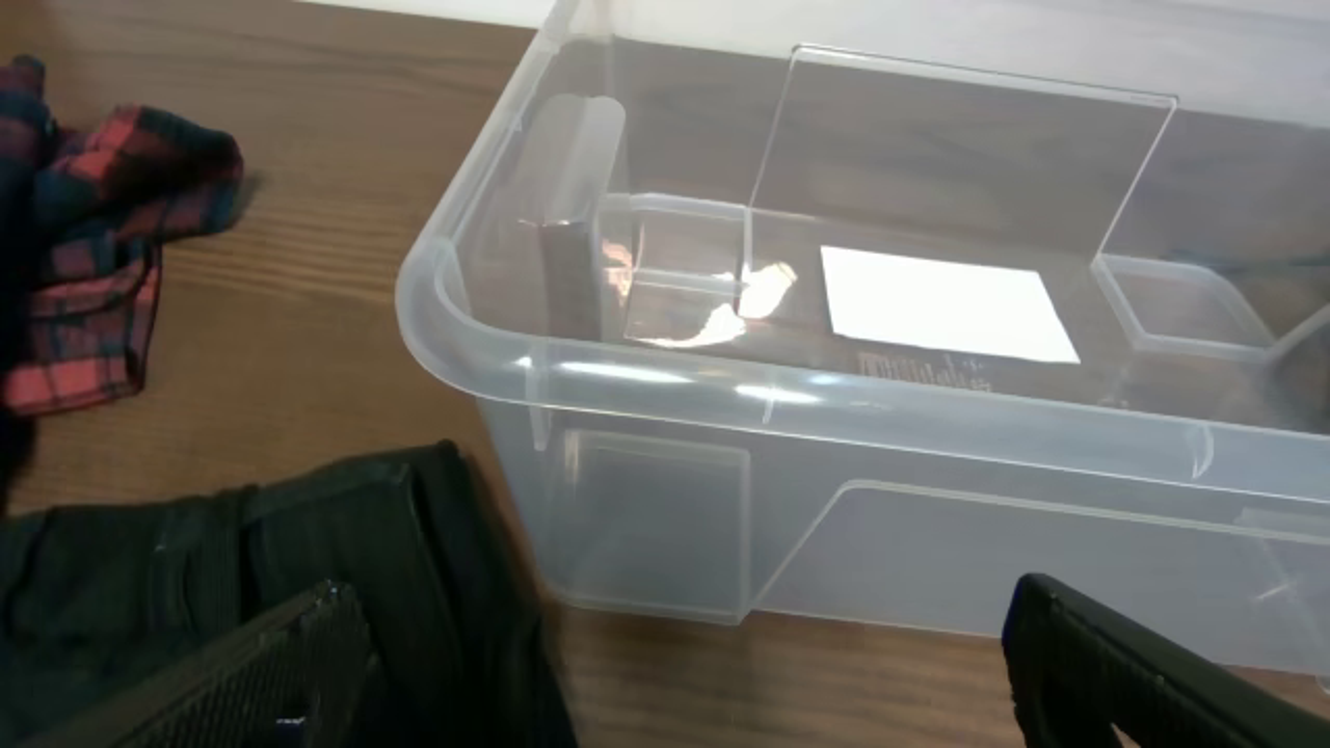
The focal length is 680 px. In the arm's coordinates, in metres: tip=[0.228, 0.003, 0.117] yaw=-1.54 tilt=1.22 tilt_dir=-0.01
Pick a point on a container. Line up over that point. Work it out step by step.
Container: pixel (865, 279)
Where the gripper would land: below the image
Gap right in the image ≈ 0.119 m
Gap up in the image ≈ 0.244 m
Image right, in the arm's axes = (cos(yaw), sin(yaw)) = (cos(-1.54), sin(-1.54)) = (0.031, -1.000)
Image up, in the arm's axes = (-sin(yaw), cos(yaw)) = (1.000, 0.031)
Move = gap right × image right + gap up × image up = 0.119 × (0.031, -1.000) + 0.244 × (1.000, 0.031) = (0.248, -0.111) m
Target = tip + move = (0.228, 0.003) + (0.248, -0.111) = (0.476, -0.108) m
Length of the move = √(0.248² + (-0.111)²) = 0.272 m
Already lined up (within 0.02 m)? 0.272 ≥ 0.02, so no
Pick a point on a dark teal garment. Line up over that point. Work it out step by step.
Dark teal garment: pixel (131, 580)
Where the gripper would land: below the image
Gap right in the image ≈ -0.148 m
Gap up in the image ≈ 0.051 m
Image right, in the arm's axes = (cos(yaw), sin(yaw)) = (cos(-1.54), sin(-1.54)) = (0.031, -1.000)
Image up, in the arm's axes = (-sin(yaw), cos(yaw)) = (1.000, 0.031)
Move = gap right × image right + gap up × image up = -0.148 × (0.031, -1.000) + 0.051 × (1.000, 0.031) = (0.046, 0.150) m
Target = tip + move = (0.228, 0.003) + (0.046, 0.150) = (0.274, 0.153) m
Length of the move = √(0.046² + 0.150²) = 0.157 m
Already lined up (within 0.02 m)? 0.157 ≥ 0.02, so no
